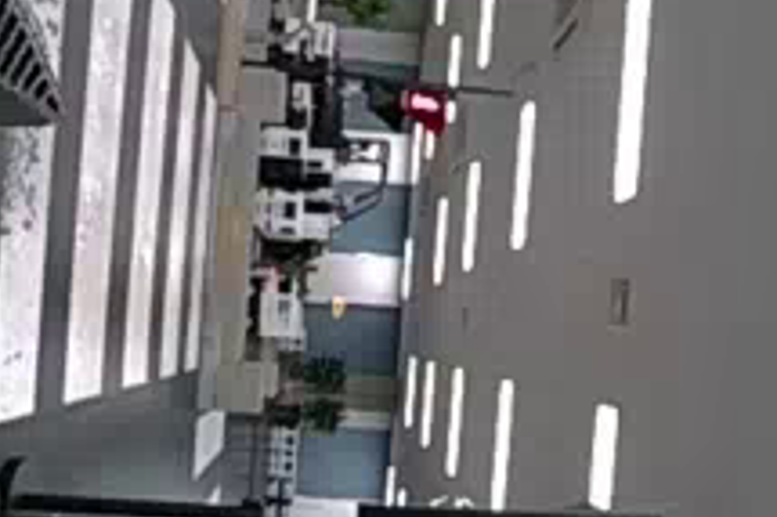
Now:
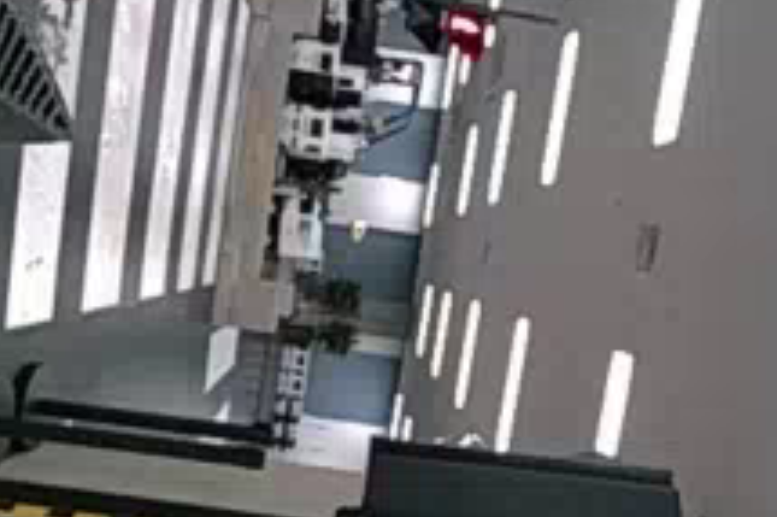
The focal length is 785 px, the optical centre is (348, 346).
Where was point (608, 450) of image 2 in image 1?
[601, 505]
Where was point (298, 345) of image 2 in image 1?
[286, 425]
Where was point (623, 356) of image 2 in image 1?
[607, 410]
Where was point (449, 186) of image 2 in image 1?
[424, 257]
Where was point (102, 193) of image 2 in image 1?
[80, 286]
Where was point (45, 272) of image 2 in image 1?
[24, 367]
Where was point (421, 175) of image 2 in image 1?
[395, 249]
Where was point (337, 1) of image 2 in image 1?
[302, 89]
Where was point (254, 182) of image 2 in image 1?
[232, 266]
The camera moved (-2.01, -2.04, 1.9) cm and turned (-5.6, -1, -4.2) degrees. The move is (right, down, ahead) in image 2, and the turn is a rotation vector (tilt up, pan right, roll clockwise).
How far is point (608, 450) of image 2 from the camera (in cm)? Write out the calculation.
Same point in image 1: (601, 505)
Lens distortion: small
With the camera's turn undone = (601, 505) rotated by (5.6, 1, 4.2) degrees = (603, 445)
Shift in x = 603 − 608 = -5 px, too small to triangulate
Estimated depth ≈ 433.7 cm
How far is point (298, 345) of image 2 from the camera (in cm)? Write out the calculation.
Same point in image 1: (286, 425)
Lens distortion: small
With the camera's turn undone = (286, 425) rotated by (5.6, 1, 4.2) degrees = (297, 344)
Shift in x = 297 − 298 = -1 px, too small to triangulate
Estimated depth ≈ 977.3 cm
